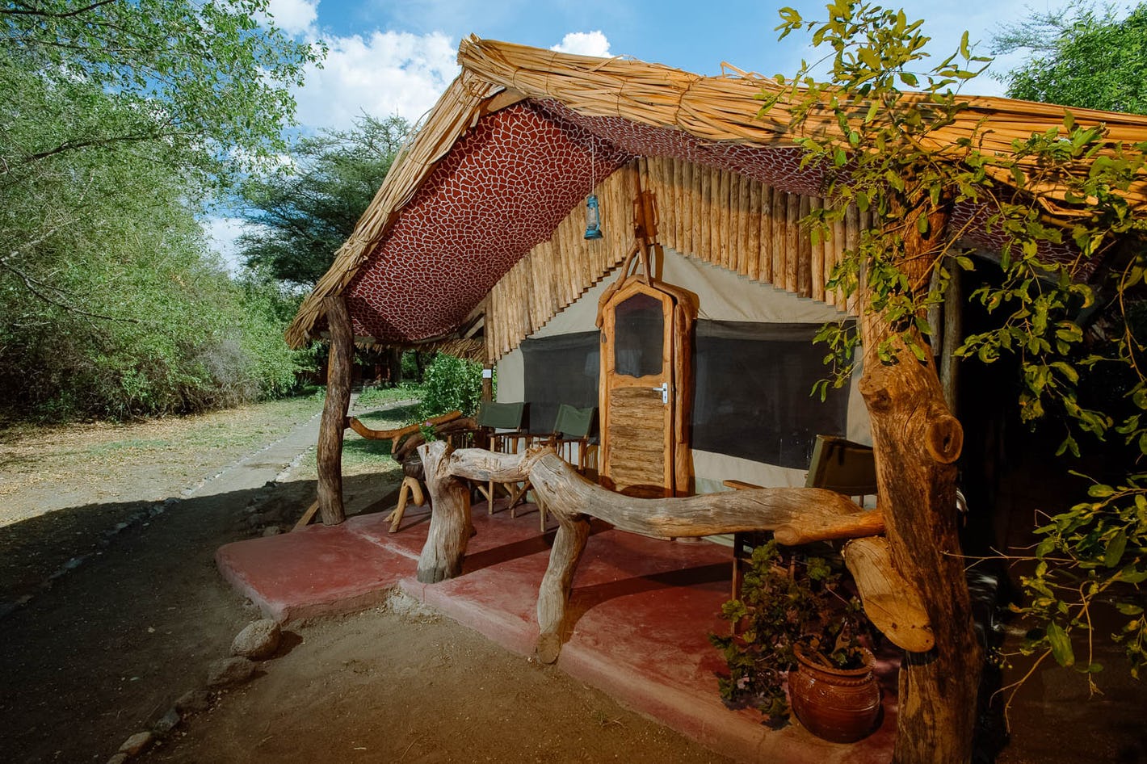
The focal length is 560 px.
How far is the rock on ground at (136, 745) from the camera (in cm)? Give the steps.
Endpoints: (124, 753), (151, 731)
Real size: about 16.5 cm
Size in the image = sqrt((151 - 124)^2 + (753 - 731)^2) = 35 px
Distance = focal length * real size / size in the image = 560 * 16.5 / 35 = 264.0 cm
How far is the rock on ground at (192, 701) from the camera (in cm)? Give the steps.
Endpoints: (174, 707), (210, 696)
Real size: about 19.9 cm
Size in the image = sqrt((210 - 174)^2 + (707 - 696)^2) = 38 px
Distance = focal length * real size / size in the image = 560 * 19.9 / 38 = 293.3 cm
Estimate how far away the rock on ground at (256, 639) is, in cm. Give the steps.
Endpoints: (232, 641), (282, 641)
Real size: about 30.6 cm
Size in the image = 282 - 232 = 50 px
Distance = focal length * real size / size in the image = 560 * 30.6 / 50 = 342.7 cm
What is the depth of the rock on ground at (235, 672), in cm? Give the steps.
Endpoints: (206, 678), (258, 665)
Real size: about 30.2 cm
Size in the image = sqrt((258 - 206)^2 + (678 - 665)^2) = 54 px
Distance = focal length * real size / size in the image = 560 * 30.2 / 54 = 313.2 cm
